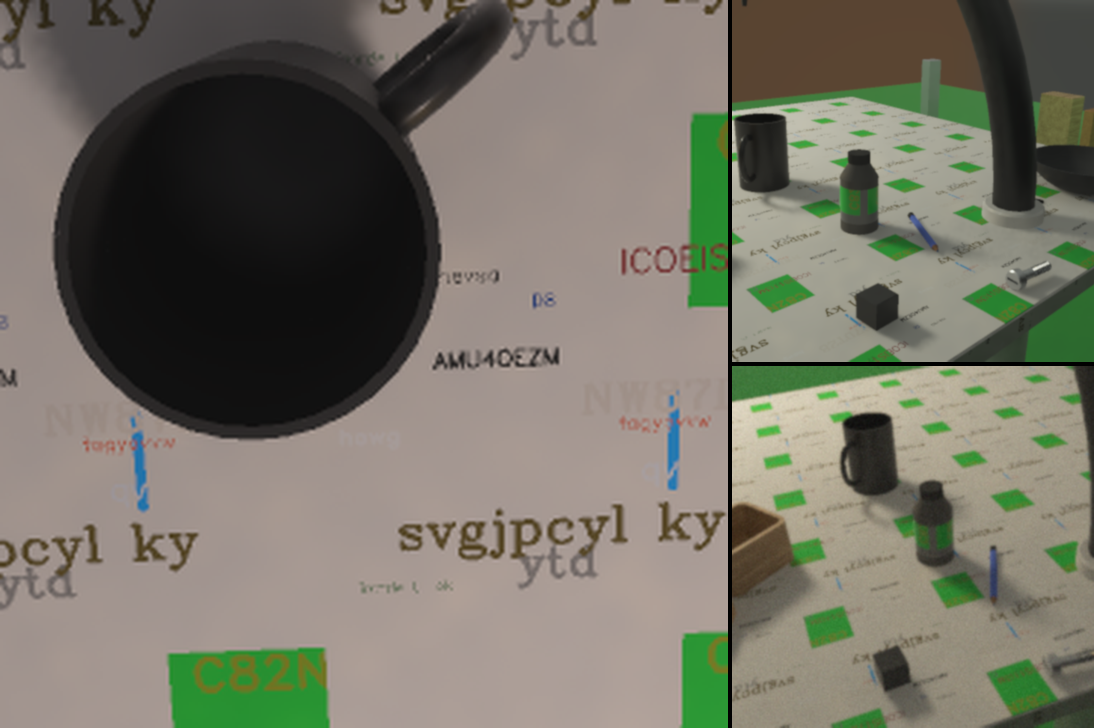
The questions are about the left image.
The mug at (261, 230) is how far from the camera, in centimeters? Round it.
38
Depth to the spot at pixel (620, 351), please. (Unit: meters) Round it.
0.40
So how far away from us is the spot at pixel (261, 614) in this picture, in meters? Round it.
0.42
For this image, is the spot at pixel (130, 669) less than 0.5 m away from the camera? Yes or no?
Yes.
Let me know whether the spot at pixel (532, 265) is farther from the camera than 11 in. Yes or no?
Yes.
